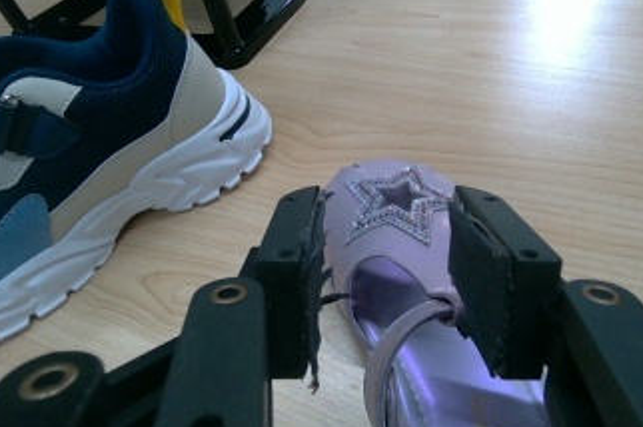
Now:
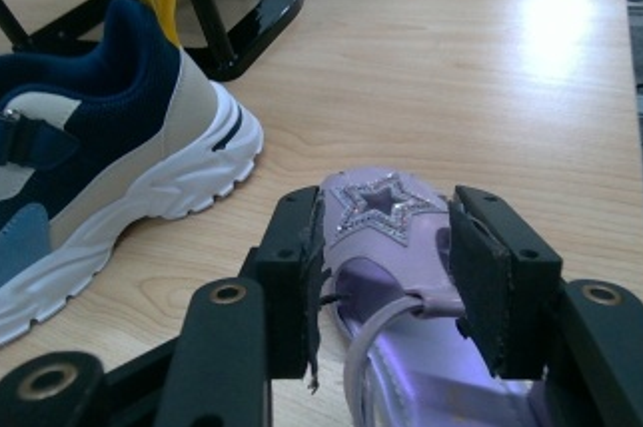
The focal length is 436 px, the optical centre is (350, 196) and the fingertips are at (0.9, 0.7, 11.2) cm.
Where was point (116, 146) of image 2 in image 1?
[119, 135]
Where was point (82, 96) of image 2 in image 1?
[84, 82]
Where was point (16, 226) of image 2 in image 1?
[15, 218]
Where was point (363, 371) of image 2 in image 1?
[386, 381]
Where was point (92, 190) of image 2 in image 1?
[94, 181]
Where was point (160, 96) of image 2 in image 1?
[165, 83]
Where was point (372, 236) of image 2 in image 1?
[391, 233]
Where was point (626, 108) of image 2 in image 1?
out of view
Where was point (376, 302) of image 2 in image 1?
[394, 303]
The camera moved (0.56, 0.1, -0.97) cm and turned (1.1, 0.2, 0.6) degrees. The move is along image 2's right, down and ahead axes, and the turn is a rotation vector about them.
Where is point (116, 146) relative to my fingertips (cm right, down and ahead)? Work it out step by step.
Same point in image 1: (119, 135)
Lens distortion: small
With the camera's turn undone = (119, 135) rotated by (-1.1, -0.2, -0.6) degrees = (117, 146)
Disparity in x = 117 − 116 = 1 px, too small to triangulate
Depth ≈ 20.7 cm
Right of the camera = (x − centre x) × depth ÷ focal length = (116 − 350) × 20.7 ÷ 436 = -11.1 cm
Down from the camera = (y − centre y) × depth ÷ focal length = (146 − 196) × 20.7 ÷ 436 = -2.4 cm
From the fingertips = (right, down, depth) − fingertips = (-11.1, -2.4, 20.7) − (0.9, 0.7, 11.2) = (-12.0, -3.1, 9.5) cm
Would the fingertips close on that exact spot? no
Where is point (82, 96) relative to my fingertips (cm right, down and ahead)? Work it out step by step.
Same point in image 1: (84, 82)
Lens distortion: small
With the camera's turn undone = (84, 82) rotated by (-1.1, -0.2, -0.6) degrees = (82, 93)
Disparity in y = 93 − 96 = -3 px, too small to triangulate
Depth ≈ 19.3 cm
Right of the camera ≈ -12.0 cm
Down from the camera ≈ -4.5 cm
From the fingertips = (right, down, depth) − fingertips = (-12.0, -4.5, 19.3) − (0.9, 0.7, 11.2) = (-12.9, -5.2, 8.1) cm
Would the fingertips close on that exact spot? no
